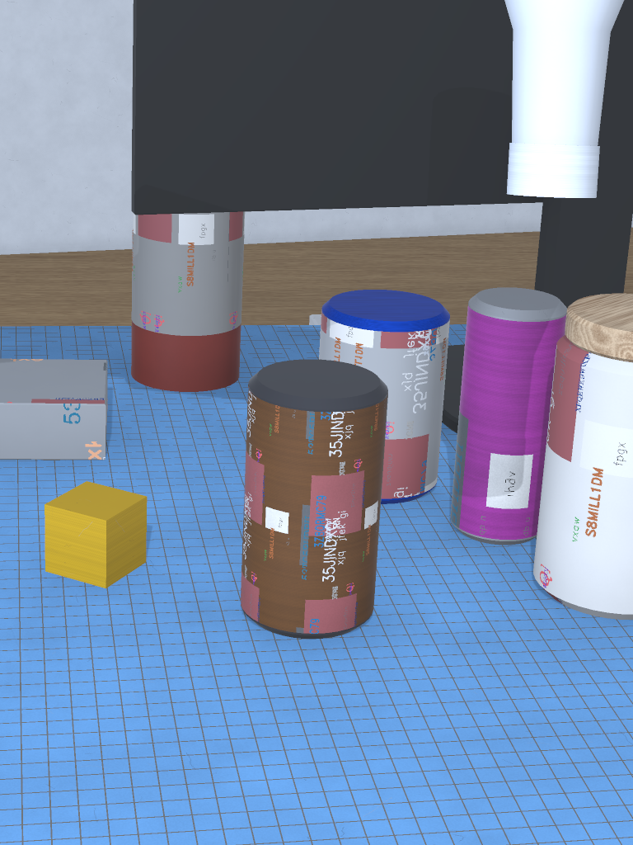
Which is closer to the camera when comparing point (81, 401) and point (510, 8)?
point (510, 8)

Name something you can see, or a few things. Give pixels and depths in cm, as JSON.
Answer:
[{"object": "can", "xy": [504, 413], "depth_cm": 86.4}]

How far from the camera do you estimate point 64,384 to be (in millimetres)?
1002

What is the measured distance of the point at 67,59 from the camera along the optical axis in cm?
406.3

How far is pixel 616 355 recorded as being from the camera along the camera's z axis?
0.770 metres

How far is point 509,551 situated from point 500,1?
36.9 centimetres

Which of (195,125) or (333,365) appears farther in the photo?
(195,125)

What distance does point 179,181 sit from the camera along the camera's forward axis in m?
1.003

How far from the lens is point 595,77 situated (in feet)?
1.735

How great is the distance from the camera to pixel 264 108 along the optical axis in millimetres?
1006

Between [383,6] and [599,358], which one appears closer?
[599,358]

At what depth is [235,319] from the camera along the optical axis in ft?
3.657

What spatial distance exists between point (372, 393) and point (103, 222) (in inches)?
140.66

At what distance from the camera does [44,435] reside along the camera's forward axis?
97.4 cm

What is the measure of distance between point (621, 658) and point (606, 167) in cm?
40.9

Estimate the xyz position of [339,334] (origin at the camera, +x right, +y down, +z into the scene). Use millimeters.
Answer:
(13, -49, 913)

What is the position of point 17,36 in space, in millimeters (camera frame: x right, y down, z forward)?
(-735, -948, 4001)

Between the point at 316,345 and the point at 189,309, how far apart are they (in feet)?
0.526
